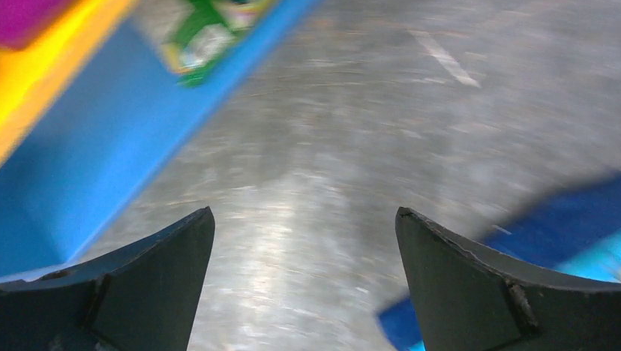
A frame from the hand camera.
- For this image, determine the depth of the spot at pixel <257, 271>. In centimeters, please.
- 28.0 cm.
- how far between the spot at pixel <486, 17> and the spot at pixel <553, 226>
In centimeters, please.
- 16.1 cm.
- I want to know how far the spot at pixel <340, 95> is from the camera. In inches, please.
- 10.7 in.
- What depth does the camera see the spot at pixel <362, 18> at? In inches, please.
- 10.7 in.
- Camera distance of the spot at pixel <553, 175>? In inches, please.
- 9.1 in.
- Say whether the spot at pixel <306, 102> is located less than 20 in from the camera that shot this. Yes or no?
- Yes.
